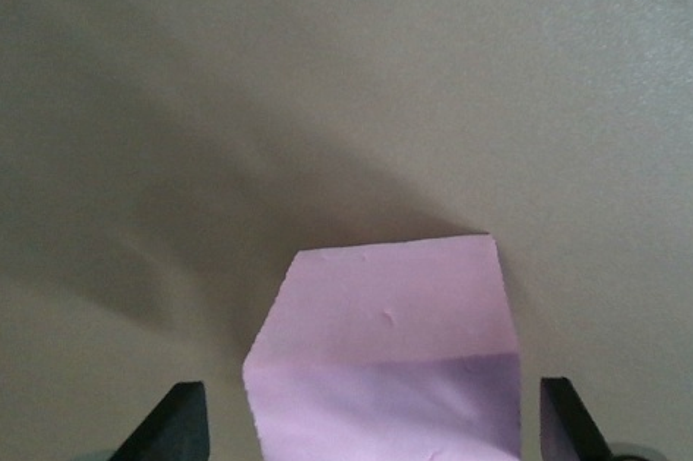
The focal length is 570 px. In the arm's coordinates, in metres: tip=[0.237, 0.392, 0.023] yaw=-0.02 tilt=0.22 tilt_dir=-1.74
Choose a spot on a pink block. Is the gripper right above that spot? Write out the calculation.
Pink block: pixel (387, 391)
Where the gripper would land: (374, 388)
Gap right in the image ≈ 0.006 m
Gap up in the image ≈ 0.024 m
Image right, in the arm's axes = (cos(yaw), sin(yaw)) = (cos(-0.02), sin(-0.02)) = (1.000, -0.020)
Image up, in the arm's axes = (-sin(yaw), cos(yaw)) = (0.020, 1.000)
Move = gap right * image right + gap up * image up = 0.006 * (1.000, -0.020) + 0.024 * (0.020, 1.000) = (0.006, 0.024) m
Target = tip + move = (0.237, 0.392) + (0.006, 0.024) = (0.243, 0.416) m
Distance to move = sqrt(0.006^2 + 0.024^2) = 0.025 m
Lined up (within 0.02 m)? 0.025 >= 0.02, so no
